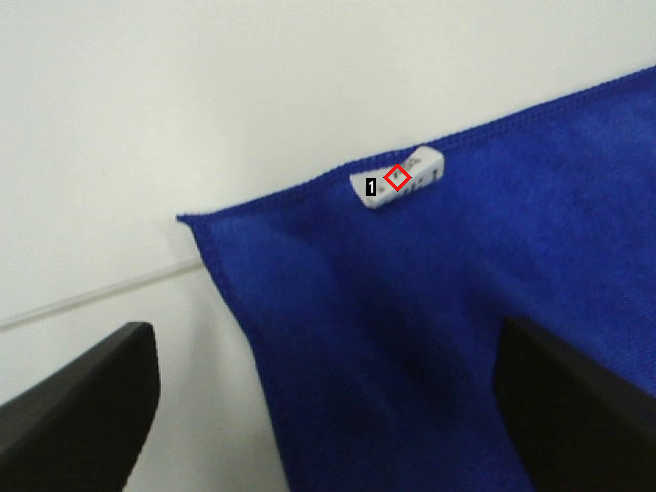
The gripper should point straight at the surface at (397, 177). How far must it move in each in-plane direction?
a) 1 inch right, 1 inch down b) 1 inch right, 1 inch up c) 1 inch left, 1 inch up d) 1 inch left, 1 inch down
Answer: b
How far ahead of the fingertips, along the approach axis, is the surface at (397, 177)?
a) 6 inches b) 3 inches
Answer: b
